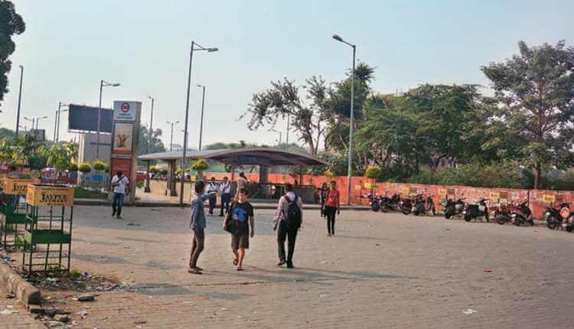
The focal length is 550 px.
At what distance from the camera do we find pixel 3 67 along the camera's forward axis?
123ft

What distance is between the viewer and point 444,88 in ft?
155

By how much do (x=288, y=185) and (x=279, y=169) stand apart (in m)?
61.7

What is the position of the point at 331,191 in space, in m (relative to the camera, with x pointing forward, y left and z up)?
(15.76, -1.25, -0.77)

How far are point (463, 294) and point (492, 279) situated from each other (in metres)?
1.67

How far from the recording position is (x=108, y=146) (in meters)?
65.6

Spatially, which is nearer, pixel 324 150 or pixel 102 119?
pixel 324 150

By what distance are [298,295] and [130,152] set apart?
19.4 metres

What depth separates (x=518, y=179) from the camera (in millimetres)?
34688

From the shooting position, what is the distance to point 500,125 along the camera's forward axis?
37.1 metres

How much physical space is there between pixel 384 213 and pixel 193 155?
513 inches

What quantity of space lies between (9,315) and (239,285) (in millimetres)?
3286

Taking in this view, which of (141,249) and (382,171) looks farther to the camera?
(382,171)

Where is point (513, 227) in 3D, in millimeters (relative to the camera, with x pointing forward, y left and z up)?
(23875, -9739, -2719)

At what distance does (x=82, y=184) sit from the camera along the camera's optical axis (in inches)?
1444

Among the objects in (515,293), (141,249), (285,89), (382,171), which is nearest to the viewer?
(515,293)

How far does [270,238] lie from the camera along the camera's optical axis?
1523cm

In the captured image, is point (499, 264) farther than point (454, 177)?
No

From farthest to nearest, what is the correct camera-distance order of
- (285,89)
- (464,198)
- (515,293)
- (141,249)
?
1. (285,89)
2. (464,198)
3. (141,249)
4. (515,293)

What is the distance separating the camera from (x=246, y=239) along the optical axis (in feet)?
32.4

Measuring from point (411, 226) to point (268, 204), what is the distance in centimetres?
1156

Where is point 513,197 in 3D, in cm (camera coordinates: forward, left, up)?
(2839, -1158, -170)

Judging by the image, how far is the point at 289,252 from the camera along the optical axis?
34.3 feet
